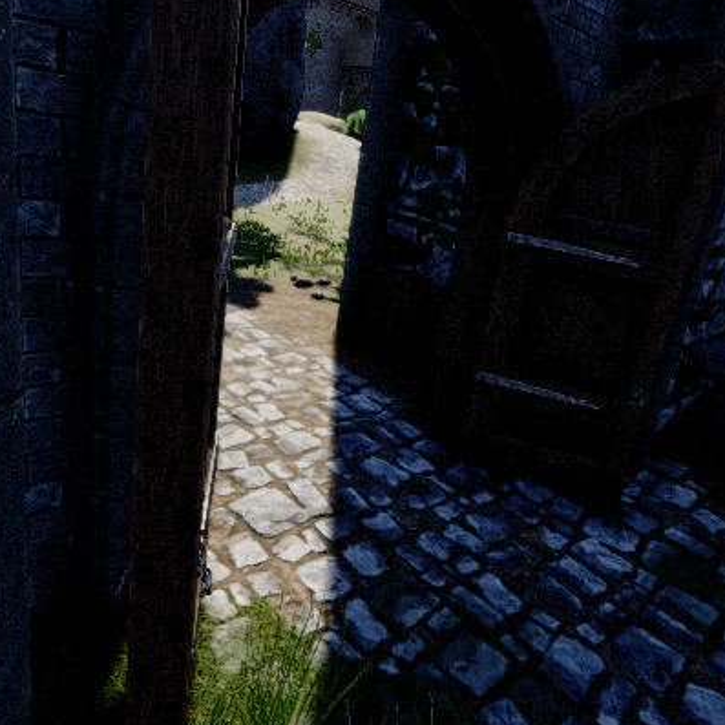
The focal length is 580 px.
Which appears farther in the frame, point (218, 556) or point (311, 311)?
point (311, 311)

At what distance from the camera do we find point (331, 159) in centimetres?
2717

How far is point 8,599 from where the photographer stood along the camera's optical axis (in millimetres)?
1938

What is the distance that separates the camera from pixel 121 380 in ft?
9.16

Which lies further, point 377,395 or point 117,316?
point 377,395

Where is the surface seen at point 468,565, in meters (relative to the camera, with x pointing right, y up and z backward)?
(0.74, -1.37, -4.03)

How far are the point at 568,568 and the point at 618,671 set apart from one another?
2.71 ft

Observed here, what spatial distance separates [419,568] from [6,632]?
2.52m

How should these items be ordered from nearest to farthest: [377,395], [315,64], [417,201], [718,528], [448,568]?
[448,568], [718,528], [377,395], [417,201], [315,64]

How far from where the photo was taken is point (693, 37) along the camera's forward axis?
4329 mm

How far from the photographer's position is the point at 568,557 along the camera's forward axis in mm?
4216

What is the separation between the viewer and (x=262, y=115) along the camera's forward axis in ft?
87.5

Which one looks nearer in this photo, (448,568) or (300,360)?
(448,568)

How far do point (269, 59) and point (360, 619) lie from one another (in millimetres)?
26213

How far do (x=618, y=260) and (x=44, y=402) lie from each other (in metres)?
3.76

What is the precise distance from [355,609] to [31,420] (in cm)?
202

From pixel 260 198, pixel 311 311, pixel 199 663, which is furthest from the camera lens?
pixel 260 198

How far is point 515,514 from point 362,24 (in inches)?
2630

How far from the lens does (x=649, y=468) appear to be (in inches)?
212

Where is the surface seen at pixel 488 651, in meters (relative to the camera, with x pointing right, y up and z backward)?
(0.73, -1.63, -3.38)

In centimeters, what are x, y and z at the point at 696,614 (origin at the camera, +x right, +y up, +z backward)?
(220, -165, -376)

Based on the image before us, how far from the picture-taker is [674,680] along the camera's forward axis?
3.31m

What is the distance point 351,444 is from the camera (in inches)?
210
